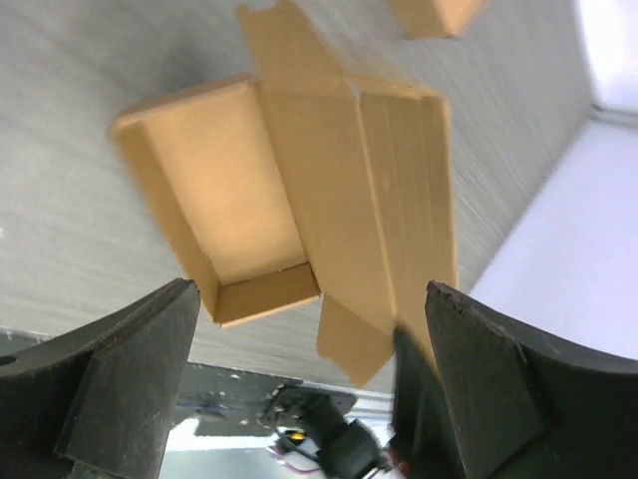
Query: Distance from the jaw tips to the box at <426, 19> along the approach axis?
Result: 33 centimeters
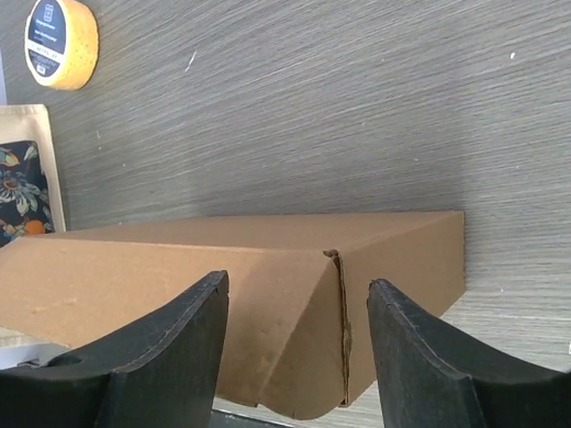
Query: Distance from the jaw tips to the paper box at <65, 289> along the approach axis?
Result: 3 centimeters
